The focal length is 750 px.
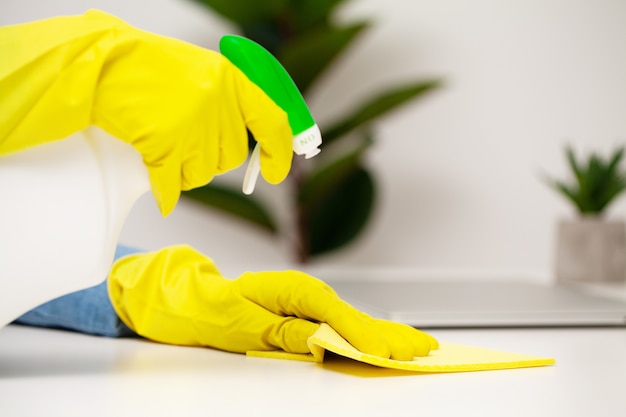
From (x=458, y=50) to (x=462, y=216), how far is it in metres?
0.47

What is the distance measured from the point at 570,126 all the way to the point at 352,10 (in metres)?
0.73

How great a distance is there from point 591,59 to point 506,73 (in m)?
0.27

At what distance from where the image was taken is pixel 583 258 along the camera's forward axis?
4.73ft

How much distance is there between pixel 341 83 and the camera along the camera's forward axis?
202 cm

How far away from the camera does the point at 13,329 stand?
0.82 metres

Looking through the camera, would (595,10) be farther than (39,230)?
Yes

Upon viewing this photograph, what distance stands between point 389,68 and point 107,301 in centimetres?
144

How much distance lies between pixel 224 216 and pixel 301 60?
47 cm

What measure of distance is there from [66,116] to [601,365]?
51 centimetres

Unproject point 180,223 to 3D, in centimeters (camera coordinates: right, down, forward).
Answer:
(-34, 4, 191)

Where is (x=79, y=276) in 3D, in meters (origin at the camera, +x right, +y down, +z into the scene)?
(-0.17, 0.05, 0.54)

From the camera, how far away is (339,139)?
1849 mm

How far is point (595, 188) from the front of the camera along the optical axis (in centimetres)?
150

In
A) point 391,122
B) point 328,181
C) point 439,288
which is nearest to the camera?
point 439,288

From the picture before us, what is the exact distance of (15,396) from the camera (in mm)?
503

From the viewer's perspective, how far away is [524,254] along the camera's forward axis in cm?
214

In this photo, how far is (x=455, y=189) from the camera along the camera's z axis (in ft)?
6.86

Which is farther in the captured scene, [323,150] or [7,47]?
[323,150]

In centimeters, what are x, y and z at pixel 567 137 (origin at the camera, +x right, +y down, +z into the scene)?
(74, -21, 217)

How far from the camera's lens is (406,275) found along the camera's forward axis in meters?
1.75

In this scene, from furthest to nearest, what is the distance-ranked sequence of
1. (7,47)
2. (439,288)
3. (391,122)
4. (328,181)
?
(391,122), (328,181), (439,288), (7,47)

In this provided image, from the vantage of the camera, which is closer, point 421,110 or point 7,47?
point 7,47
